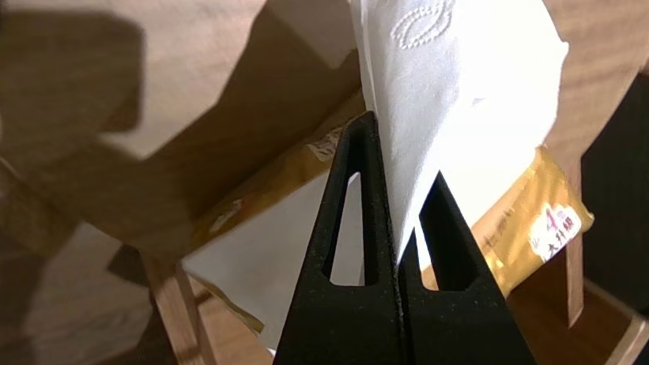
Operator: What's the camera's distance to pixel (x=567, y=264), in cm? Round it.
Robot: 35
Operator: Depth estimate for pixel (x=152, y=8), please. Report lengths in cm. Round it.
Robot: 19
Operator: Which is farther out, pixel (x=141, y=83) or pixel (x=646, y=45)?
Robot: pixel (x=646, y=45)
Operator: Tell me the distance from the viewpoint to pixel (x=4, y=333). Report lengths in cm. Round it.
Robot: 89
Operator: Camera-to-pixel (x=145, y=159) range, in cm? Round it.
Robot: 21
Operator: What is the direct line distance between pixel (x=141, y=83) and pixel (x=4, y=333), in cm? Round it.
Robot: 88
Operator: Find the distance between pixel (x=100, y=24) and the camera. Report lengths in cm. Round it.
Robot: 19
